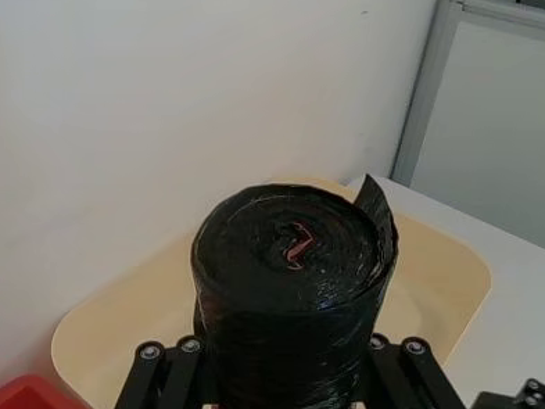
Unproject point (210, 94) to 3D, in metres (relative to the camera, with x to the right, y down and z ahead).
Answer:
(-0.051, -0.088, 0.454)

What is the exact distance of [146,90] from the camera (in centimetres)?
39.5

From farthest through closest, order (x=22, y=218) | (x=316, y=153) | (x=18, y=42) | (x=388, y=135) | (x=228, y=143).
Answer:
(x=388, y=135), (x=316, y=153), (x=228, y=143), (x=22, y=218), (x=18, y=42)

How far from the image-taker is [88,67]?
347 millimetres

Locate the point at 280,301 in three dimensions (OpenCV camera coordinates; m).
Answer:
(0.002, 0.020, 0.109)

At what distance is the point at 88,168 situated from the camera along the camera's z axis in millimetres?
376

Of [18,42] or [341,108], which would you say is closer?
[18,42]

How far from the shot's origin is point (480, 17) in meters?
0.748

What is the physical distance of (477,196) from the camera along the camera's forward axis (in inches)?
33.32

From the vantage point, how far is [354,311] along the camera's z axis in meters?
0.112

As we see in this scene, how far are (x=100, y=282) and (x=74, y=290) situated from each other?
0.025 metres

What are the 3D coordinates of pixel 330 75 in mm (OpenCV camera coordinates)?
(64, -140, 611)

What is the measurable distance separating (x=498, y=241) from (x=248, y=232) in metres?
0.625

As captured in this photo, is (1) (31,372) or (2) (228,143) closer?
(1) (31,372)

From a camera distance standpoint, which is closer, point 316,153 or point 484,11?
point 316,153

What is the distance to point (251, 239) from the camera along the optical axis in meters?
0.123

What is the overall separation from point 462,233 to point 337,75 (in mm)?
254

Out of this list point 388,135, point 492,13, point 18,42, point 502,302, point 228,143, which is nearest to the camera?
point 18,42

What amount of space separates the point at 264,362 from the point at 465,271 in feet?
1.494

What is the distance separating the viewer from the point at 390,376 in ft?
0.457

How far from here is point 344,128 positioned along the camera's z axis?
692mm

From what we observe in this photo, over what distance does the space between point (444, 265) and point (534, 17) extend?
37.9cm

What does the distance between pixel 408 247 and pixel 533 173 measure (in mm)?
329
